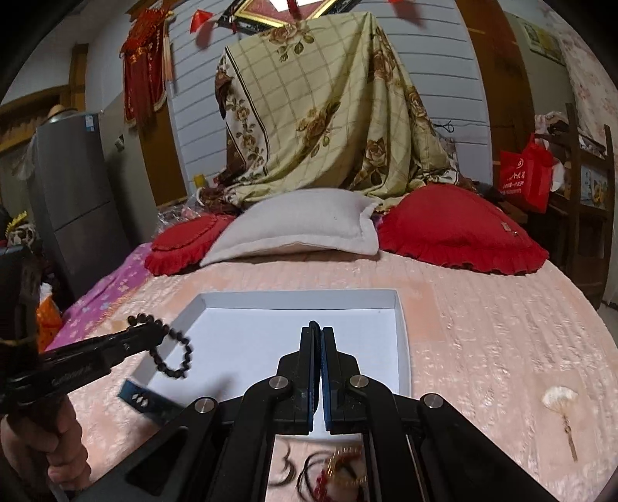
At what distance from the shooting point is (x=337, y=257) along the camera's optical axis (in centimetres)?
49.1

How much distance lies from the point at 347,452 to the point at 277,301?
249mm

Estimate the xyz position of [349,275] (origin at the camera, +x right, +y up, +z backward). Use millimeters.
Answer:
(68, -2, -421)

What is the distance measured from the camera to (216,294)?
397 millimetres

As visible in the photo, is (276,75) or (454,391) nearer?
(454,391)

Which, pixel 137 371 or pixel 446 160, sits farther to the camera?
pixel 446 160

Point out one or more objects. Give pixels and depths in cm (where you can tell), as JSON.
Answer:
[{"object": "small cream fan-shaped ornament", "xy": [559, 400]}, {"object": "white tray", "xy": [401, 348], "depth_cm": 24.3}]

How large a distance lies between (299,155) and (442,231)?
2.456ft

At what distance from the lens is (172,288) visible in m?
0.51

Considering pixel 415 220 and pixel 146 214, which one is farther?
pixel 146 214

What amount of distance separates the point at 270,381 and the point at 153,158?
171.8 centimetres

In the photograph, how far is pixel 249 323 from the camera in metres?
0.35

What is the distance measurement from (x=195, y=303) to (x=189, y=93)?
1.38 metres

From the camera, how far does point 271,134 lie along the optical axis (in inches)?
38.17

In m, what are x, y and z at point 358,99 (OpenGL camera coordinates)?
(0.186, 0.687, -0.737)

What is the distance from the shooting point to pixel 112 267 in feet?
3.81

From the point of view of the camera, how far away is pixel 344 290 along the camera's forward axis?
33.4 cm

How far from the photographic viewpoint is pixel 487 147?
828 mm
